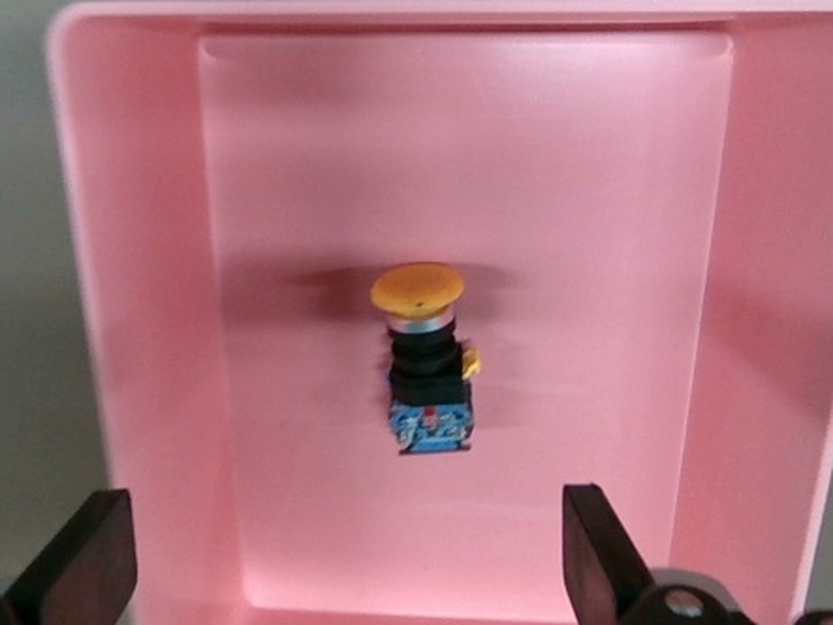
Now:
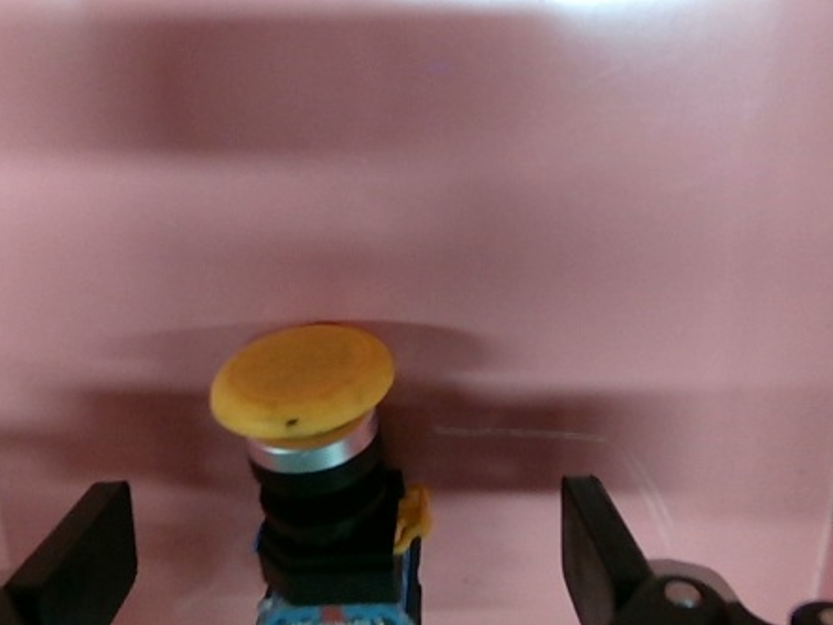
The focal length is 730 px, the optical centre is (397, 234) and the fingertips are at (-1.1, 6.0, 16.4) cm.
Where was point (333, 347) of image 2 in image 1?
[433, 272]
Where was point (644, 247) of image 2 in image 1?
[589, 221]
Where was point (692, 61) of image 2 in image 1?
[609, 129]
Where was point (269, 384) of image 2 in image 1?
[405, 288]
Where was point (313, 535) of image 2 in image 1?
[420, 368]
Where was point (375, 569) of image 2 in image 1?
[452, 385]
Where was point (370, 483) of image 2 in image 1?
[450, 342]
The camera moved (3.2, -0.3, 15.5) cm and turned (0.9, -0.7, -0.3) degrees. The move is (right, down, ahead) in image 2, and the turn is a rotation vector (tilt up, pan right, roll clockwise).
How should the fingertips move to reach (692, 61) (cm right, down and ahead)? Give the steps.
Same point in image 1: (609, 129)
Lens distortion: small
Corrected for the turn = (609, 129) rotated by (-0.9, 0.7, 0.3) degrees = (619, 141)
Parallax in y = 141 - 61 = 80 px
Pixels from centre = 141 - 234 = -93 px
Depth = (focal length * move down - pixels from centre * move ahead) / parallax = (730 * (-0.3) - (-93) * 15.5) / 80 = (-219 - (-1441.5)) / 80 = 1222.5 / 80 = 15.3 cm
Right of the camera = (x - centre x) * depth / focal length = (692 - 397) * 15.3 / 730 = 6.2 cm
Down from the camera = (y - centre y) * depth / focal length = (61 - 234) * 15.3 / 730 = -3.6 cm
Offset = (right, down, depth) - fingertips = (6.2, -3.6, 15.3) - (-1.1, 6.0, 16.4) = (7.3, -9.6, -1.1) cm
Between the fingers? no
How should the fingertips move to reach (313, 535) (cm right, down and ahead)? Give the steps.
Same point in image 1: (420, 368)
Lens distortion: small
Corrected for the turn = (420, 368) rotated by (-0.9, 0.7, 0.3) degrees = (428, 380)
Parallax in y = 380 - 535 = -155 px
Pixels from centre = 380 - 234 = 146 px
Depth = (focal length * move down - pixels from centre * move ahead) / parallax = (730 * (-0.3) - 146 * 15.5) / (-155) = (-219 - 2263) / (-155) = -2482 / (-155) = 16.0 cm
Right of the camera = (x - centre x) * depth / focal length = (313 - 397) * 16.0 / 730 = -1.8 cm
Down from the camera = (y - centre y) * depth / focal length = (535 - 234) * 16.0 / 730 = 6.6 cm
Offset = (right, down, depth) - fingertips = (-1.8, 6.6, 16.0) - (-1.1, 6.0, 16.4) = (-0.7, 0.6, -0.4) cm
Between the fingers? yes
